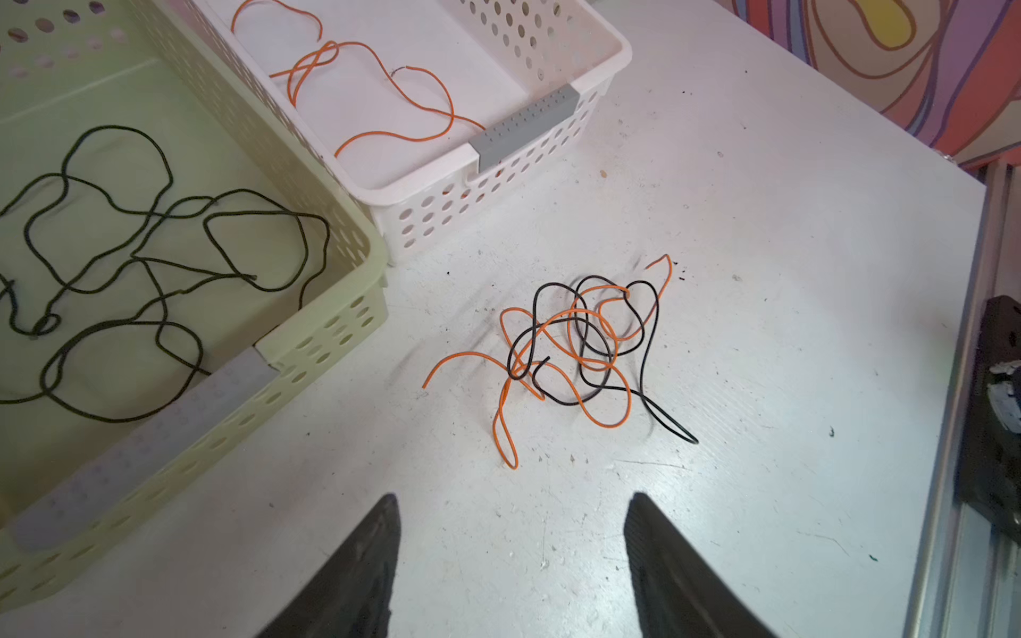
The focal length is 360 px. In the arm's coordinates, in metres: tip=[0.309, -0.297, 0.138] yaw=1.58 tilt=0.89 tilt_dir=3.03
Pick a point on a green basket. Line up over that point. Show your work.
Green basket: pixel (331, 309)
Spot straight below the gripper: (477, 499)
Error right in the image ~ -0.069 m
Error up in the image ~ 0.071 m
Image right, in the arm's axes = (cos(yaw), sin(yaw)) = (cos(1.58), sin(1.58)) = (-0.009, 1.000)
Image up, in the arm's axes = (-sin(yaw), cos(yaw)) = (-1.000, -0.009)
Move = error right * image right + error up * image up = -0.069 * (-0.009, 1.000) + 0.071 * (-1.000, -0.009) = (-0.070, -0.070) m
Target = tip + move = (0.309, -0.297) + (-0.070, -0.070) = (0.239, -0.367) m
Distance to move = sqrt((-0.070)**2 + (-0.070)**2) = 0.099 m
Lined up before moving (within 0.02 m)? 0.099 >= 0.02, so no
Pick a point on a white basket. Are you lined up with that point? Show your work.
White basket: pixel (618, 49)
Spot straight below the gripper: (477, 499)
Error right in the image ~ 0.079 m
Error up in the image ~ 0.259 m
Image right, in the arm's axes = (cos(yaw), sin(yaw)) = (cos(1.58), sin(1.58)) = (-0.009, 1.000)
Image up, in the arm's axes = (-sin(yaw), cos(yaw)) = (-1.000, -0.009)
Move = error right * image right + error up * image up = 0.079 * (-0.009, 1.000) + 0.259 * (-1.000, -0.009) = (-0.260, 0.077) m
Target = tip + move = (0.309, -0.297) + (-0.260, 0.077) = (0.049, -0.220) m
Distance to move = sqrt((-0.260)**2 + 0.077**2) = 0.271 m
Lined up (within 0.02 m)? 0.271 >= 0.02, so no
